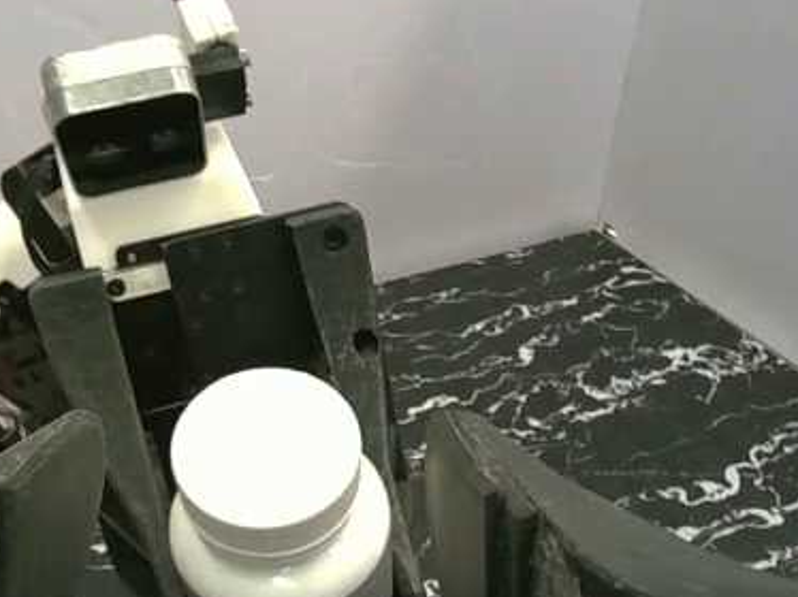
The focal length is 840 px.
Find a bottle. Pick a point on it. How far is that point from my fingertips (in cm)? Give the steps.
Where the fingertips would meet: pixel (263, 424), depth ≈ 14.9 cm
Bottle: pixel (280, 519), depth ≈ 16.1 cm
Ahead = object depth - fingertip depth = 16.1 - 14.9 = 1.2 cm
Right of the fingertips ≈ 0.3 cm
Down from the fingertips ≈ 2.0 cm
Straight-line distance = √(ahead² + right² + down²) = √(1.2² + 0.3² + 2.0²) = 2.4 cm
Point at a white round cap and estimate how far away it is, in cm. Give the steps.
Position in the image: (267, 444)
Edge pixels: (171, 461), (359, 461)
Apparent size = 359 - 171 = 188 px
Real size ≈ 3.8 cm
Depth = focal length × real size / apparent size = 840 × 3.8 / 188 = 17.0 cm
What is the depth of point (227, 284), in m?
0.262
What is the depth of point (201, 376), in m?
0.268
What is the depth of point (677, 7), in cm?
88.9
